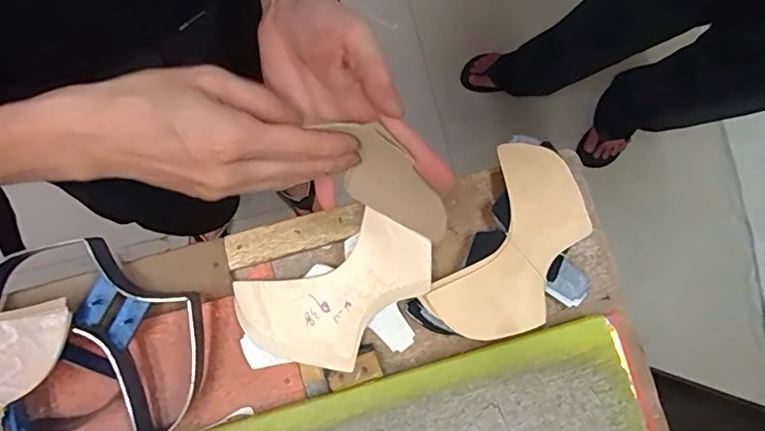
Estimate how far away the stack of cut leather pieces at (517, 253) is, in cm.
48.8
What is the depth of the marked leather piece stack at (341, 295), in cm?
48.5
